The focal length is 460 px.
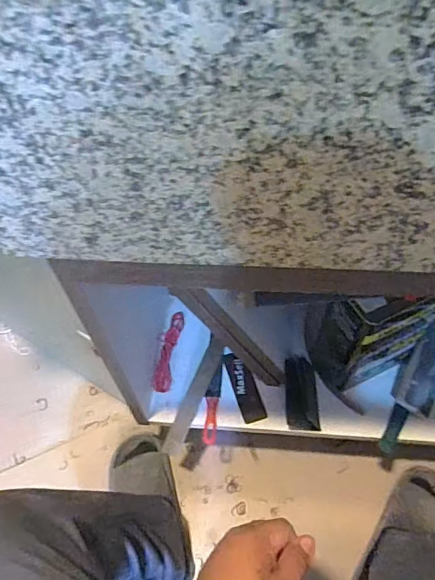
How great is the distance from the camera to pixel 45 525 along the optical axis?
0.450 m

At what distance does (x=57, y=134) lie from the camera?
0.270 meters

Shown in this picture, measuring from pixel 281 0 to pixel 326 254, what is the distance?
0.180m

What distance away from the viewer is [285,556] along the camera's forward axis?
402mm

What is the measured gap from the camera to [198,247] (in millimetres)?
346

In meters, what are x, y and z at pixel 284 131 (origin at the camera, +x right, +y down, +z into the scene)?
(0.037, -0.088, 0.255)

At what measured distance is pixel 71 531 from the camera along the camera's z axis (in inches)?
18.66

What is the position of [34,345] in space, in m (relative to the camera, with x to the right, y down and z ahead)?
(-0.426, 0.128, 1.074)

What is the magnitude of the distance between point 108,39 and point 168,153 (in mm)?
70

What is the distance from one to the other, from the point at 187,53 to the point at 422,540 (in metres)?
0.741

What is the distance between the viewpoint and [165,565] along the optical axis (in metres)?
0.701

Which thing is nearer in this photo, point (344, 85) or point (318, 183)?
point (344, 85)

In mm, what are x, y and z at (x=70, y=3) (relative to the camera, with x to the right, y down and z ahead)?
(-67, -130, 209)

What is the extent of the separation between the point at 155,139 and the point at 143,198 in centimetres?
4.9

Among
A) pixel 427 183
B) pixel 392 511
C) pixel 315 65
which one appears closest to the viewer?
pixel 315 65

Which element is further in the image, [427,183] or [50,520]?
[50,520]

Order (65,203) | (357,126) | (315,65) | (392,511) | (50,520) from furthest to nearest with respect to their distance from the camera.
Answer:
(392,511)
(50,520)
(65,203)
(357,126)
(315,65)

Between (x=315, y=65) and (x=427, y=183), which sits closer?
(x=315, y=65)

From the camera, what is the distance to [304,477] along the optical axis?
0.893 m

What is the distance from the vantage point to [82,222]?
33.3 centimetres

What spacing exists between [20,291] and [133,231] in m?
0.841

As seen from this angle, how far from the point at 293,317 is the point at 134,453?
39.9 cm

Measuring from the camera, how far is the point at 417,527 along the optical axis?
2.364ft
